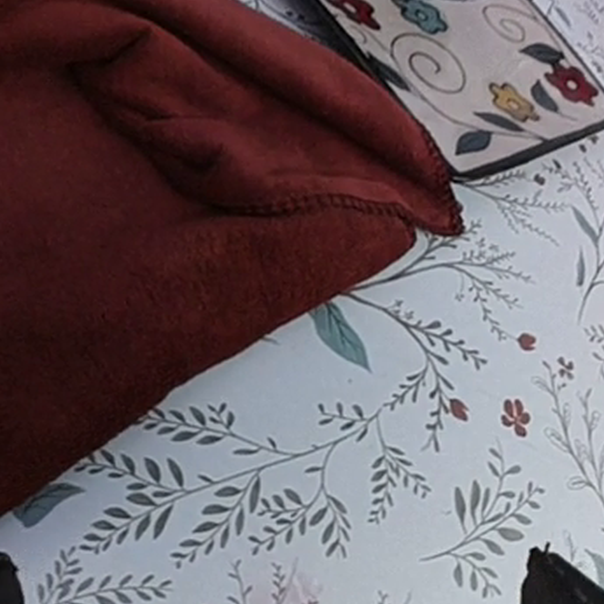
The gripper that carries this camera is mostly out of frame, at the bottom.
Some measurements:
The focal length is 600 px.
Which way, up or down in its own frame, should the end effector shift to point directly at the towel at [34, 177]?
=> up
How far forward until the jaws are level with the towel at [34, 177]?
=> 5.7 inches
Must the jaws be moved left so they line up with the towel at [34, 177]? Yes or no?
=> yes
